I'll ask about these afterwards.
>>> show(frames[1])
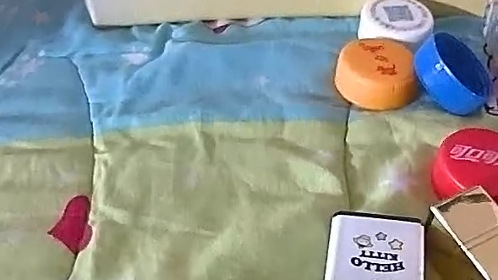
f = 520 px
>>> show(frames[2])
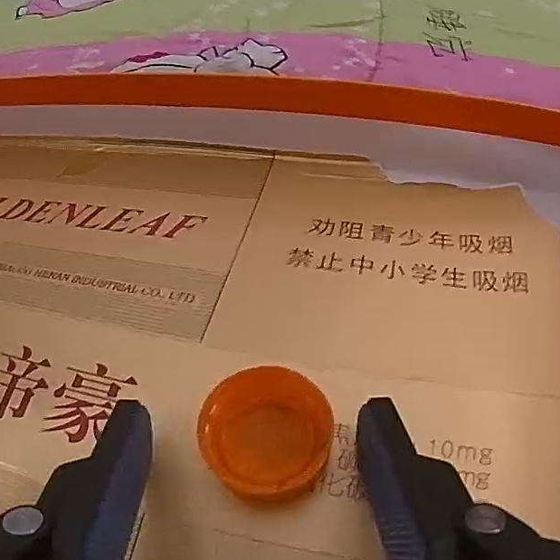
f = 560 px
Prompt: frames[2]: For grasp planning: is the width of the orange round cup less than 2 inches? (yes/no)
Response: yes

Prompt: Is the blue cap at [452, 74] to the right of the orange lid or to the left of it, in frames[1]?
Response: right

